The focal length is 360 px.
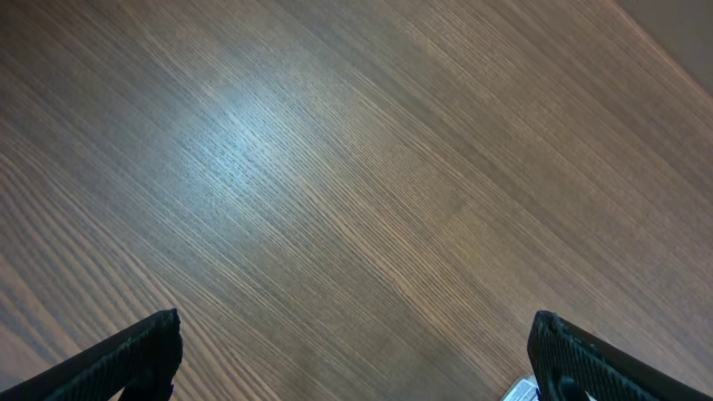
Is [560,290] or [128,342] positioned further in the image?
[560,290]

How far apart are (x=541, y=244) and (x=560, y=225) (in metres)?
0.027

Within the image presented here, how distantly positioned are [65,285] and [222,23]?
24.5 cm

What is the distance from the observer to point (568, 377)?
0.079m

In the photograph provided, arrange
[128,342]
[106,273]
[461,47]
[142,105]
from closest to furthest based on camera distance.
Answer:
[128,342] → [106,273] → [142,105] → [461,47]

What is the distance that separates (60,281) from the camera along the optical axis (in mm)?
265

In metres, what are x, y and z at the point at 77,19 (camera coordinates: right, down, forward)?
(-0.233, -0.151, 0.297)

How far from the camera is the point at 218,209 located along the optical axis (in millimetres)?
290

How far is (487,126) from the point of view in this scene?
338mm

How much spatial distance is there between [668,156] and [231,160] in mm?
425

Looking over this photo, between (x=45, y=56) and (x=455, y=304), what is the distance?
0.393m

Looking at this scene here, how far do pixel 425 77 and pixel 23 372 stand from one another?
1.277ft

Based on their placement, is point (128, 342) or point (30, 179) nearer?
point (128, 342)

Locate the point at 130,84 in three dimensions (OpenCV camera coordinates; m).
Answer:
(-0.187, -0.097, 0.295)

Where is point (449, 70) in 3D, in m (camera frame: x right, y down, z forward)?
(0.087, -0.124, 0.341)

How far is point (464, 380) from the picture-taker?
0.976ft

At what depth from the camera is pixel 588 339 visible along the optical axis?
7.5 centimetres

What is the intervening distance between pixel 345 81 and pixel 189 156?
14.7cm

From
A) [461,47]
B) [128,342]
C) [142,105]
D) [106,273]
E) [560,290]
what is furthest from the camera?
[461,47]

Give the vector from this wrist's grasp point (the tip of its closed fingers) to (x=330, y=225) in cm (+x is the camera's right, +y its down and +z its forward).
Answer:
(-2.2, -1.4, 20.6)

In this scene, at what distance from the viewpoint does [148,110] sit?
294mm

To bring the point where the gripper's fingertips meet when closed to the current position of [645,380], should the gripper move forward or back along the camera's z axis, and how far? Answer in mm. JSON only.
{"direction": "back", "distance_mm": 35}

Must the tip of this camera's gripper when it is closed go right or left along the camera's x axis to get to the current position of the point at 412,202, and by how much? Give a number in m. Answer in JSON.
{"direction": "right", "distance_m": 0.048}

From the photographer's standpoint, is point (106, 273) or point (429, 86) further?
point (429, 86)

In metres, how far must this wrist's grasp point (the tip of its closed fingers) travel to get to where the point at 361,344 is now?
0.211

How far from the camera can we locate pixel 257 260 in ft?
0.945

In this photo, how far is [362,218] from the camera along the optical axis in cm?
30.6
